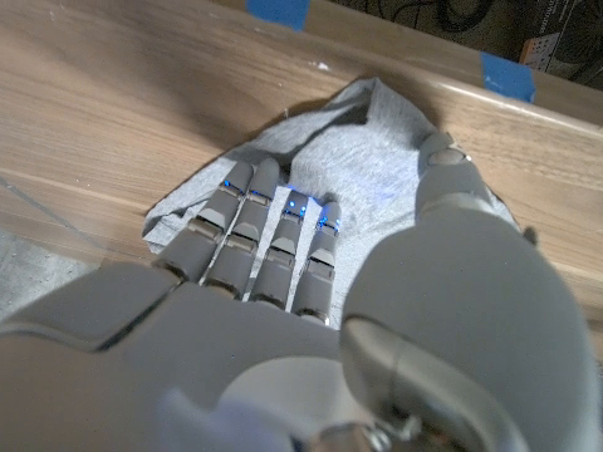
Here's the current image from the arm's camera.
Prompt: From the viewpoint of this shot, is the bunched cloth near column 358, row 138 under 300 millimeters away?
[A] Yes
[B] No
Response: A

Prompt: What's the z-distance of the spot at pixel column 83, row 172 from the camera?
[A] 252 millimeters
[B] 527 millimeters
[C] 120 millimeters
[D] 1105 millimeters
Response: A

Prompt: Report the depth value at the spot at pixel column 16, row 289.
[A] 1751 millimeters
[B] 1028 millimeters
[C] 604 millimeters
[D] 354 millimeters
Response: C

Prompt: What's the range from the camera to the spot at pixel column 358, row 30?
[A] 119 millimeters
[B] 217 millimeters
[C] 66 millimeters
Response: A

